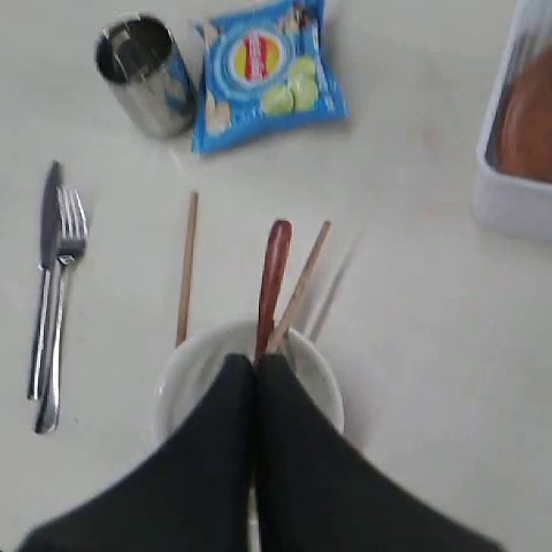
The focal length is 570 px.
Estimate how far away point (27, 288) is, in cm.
50.0
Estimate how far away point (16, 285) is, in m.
0.503
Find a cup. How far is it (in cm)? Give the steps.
Position in the image: (139, 60)
Edges: (116, 96), (181, 57)
Span in the image = √((181 - 116)² + (96 - 57)²) = 76 px
Physical span ≈ 6.2 cm
Depth = focal length × physical span / span in the image = 570 × 6.2 / 76 = 46.5 cm
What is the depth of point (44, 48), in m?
0.592
